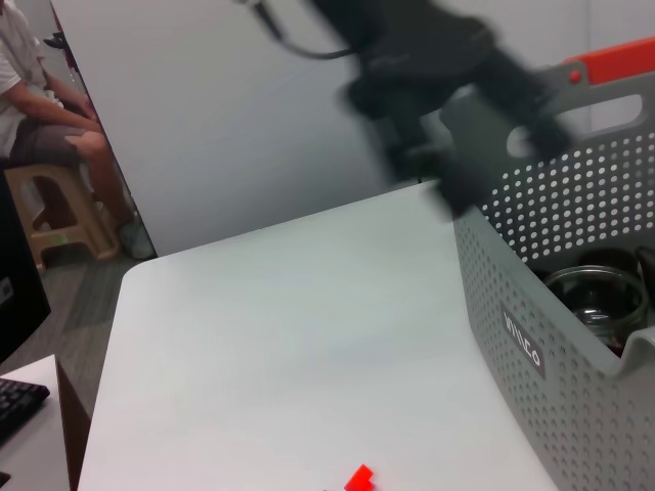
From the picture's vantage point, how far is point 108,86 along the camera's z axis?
0.750 meters

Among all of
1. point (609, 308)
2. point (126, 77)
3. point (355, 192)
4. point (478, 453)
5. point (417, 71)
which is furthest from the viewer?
point (355, 192)

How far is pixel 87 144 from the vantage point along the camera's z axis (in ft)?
7.195

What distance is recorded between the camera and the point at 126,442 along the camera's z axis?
1.648 ft

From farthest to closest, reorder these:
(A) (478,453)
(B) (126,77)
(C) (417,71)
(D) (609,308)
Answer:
(B) (126,77)
(D) (609,308)
(A) (478,453)
(C) (417,71)

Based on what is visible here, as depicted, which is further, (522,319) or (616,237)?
(616,237)

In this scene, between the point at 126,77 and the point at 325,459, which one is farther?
the point at 126,77

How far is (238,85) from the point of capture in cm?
77.4

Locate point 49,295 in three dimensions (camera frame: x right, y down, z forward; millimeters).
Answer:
(-1050, 169, 2317)

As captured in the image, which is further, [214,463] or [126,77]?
[126,77]

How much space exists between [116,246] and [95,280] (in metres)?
0.205

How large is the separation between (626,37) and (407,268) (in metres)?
0.394

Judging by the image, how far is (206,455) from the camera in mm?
471

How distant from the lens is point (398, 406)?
1.538ft

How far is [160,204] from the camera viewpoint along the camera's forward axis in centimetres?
82.8

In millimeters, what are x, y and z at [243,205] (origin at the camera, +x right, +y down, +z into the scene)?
(-124, -61, 849)

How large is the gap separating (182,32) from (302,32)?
0.464ft

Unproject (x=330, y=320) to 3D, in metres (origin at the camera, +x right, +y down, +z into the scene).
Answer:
(-0.003, 0.067, 0.579)

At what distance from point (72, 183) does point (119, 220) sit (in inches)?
9.60

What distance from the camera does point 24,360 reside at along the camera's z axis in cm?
197.9

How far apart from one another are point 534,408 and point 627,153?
260mm

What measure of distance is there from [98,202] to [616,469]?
2376 millimetres

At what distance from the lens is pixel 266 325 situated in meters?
0.596
